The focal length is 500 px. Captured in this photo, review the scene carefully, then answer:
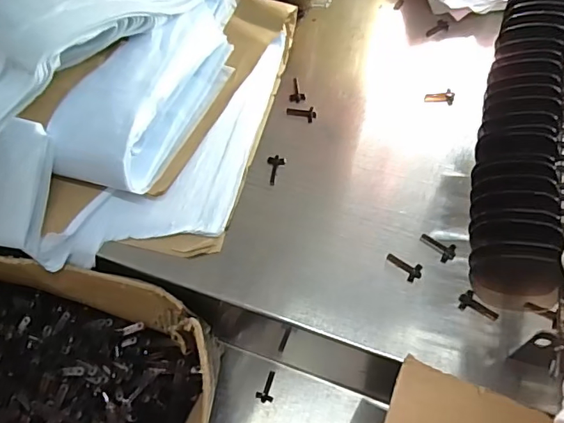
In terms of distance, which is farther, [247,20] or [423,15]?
[423,15]

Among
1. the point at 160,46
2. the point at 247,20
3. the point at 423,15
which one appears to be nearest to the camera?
the point at 160,46

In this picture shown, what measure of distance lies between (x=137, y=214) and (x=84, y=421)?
0.179 metres

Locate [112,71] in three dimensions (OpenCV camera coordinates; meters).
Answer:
(-0.144, -0.119, 0.422)

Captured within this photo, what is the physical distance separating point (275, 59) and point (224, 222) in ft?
0.650

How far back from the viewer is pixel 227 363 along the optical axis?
0.499m

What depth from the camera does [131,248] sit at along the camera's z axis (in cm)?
41.6

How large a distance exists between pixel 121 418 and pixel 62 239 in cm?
15.7

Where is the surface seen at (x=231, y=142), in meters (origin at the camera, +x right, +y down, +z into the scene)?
(-0.047, -0.063, 0.459)

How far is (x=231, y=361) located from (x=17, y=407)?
19.0cm

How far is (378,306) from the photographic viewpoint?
0.385 meters

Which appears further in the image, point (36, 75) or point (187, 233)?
point (187, 233)

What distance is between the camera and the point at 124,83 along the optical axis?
413 mm

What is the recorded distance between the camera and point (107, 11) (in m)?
0.398

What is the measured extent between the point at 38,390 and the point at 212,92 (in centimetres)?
30.5

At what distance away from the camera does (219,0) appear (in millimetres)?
517

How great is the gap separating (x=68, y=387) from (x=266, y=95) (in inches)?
12.63

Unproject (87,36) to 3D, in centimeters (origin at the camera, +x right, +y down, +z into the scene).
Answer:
(-14.9, -13.4, 38.1)

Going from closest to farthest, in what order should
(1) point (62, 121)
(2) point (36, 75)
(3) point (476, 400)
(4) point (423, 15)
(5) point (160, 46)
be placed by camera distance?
(3) point (476, 400) < (2) point (36, 75) < (1) point (62, 121) < (5) point (160, 46) < (4) point (423, 15)

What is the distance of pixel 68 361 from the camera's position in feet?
1.419

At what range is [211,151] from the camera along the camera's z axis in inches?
17.78

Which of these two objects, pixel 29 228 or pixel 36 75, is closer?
pixel 36 75

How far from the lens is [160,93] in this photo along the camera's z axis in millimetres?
419
